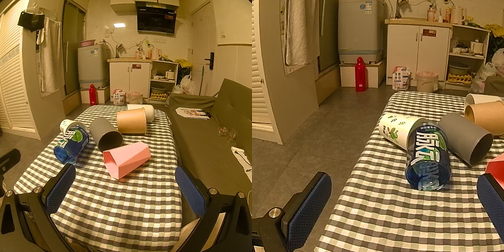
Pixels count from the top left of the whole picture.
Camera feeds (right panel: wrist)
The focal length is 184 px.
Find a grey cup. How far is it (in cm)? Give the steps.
Position in the image: (467, 138)
Edge pixels: (453, 152), (472, 122)
Apparent size = sqrt((472 - 453)^2 + (152 - 122)^2) = 36 px
Real size: about 6.5 cm
Depth = focal length * real size / apparent size = 184 * 6.5 / 36 = 33.2 cm
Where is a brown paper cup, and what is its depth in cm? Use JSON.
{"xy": [488, 114], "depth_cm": 37.5}
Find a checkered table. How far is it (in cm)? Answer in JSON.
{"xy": [410, 232], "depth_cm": 20.8}
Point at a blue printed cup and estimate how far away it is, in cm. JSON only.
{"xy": [428, 157], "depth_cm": 24.5}
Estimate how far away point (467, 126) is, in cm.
32.4
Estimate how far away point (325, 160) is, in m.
1.039
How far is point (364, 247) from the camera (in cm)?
18.5
